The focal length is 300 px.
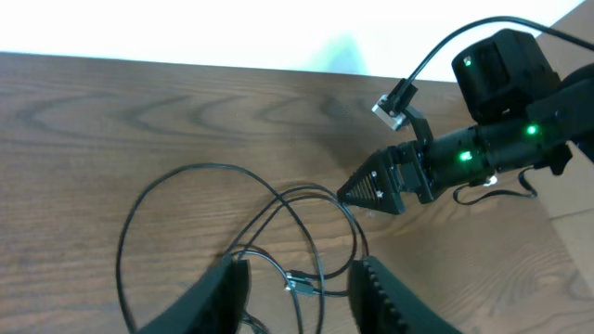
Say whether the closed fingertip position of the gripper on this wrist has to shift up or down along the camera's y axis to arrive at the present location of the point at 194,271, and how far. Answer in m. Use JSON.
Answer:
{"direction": "down", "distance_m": 0.096}

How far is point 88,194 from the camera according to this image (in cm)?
36.4

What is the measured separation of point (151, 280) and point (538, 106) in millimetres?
426

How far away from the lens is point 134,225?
1.213 feet

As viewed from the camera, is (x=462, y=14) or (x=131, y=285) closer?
(x=131, y=285)

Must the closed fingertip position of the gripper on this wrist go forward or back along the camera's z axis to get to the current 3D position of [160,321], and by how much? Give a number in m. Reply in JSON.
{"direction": "back", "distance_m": 0.036}

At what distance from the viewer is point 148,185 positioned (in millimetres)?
396

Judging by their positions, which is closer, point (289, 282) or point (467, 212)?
point (289, 282)

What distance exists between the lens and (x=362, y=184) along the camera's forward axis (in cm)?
32.7

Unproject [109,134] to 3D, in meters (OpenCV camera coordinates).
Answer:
(-0.256, -0.043, 0.402)

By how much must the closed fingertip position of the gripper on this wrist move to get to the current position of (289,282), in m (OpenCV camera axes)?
(-0.013, 0.124, 0.316)

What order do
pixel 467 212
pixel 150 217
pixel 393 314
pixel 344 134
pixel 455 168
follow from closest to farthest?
1. pixel 393 314
2. pixel 455 168
3. pixel 150 217
4. pixel 344 134
5. pixel 467 212

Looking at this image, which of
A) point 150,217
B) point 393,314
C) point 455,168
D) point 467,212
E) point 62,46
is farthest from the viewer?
point 467,212

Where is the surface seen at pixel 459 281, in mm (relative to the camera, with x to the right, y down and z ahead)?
(291, 207, 541)

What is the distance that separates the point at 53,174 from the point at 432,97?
771 mm

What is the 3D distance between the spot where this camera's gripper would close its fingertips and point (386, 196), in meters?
0.226

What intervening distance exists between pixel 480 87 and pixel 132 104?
0.440 meters

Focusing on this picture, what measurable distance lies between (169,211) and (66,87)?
22.3 centimetres

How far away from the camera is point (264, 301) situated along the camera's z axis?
395 mm

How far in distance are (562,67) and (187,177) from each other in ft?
2.799

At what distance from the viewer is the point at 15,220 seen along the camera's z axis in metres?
0.325

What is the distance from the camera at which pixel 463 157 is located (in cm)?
29.7

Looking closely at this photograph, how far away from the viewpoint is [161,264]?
364 mm

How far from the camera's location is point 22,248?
0.318 m

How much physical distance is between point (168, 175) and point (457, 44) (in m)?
0.662

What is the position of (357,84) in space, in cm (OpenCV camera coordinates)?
(12.8, -18.0, 65.8)

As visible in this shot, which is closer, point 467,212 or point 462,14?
point 462,14
